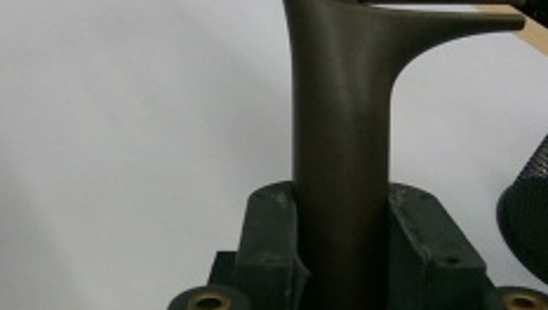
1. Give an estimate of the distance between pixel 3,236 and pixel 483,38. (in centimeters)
37.3 centimeters
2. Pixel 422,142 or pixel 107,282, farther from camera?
pixel 422,142
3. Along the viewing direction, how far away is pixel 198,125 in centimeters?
28.2 centimeters
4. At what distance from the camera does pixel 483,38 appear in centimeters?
41.8 centimeters
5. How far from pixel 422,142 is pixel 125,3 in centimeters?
21.9 centimeters
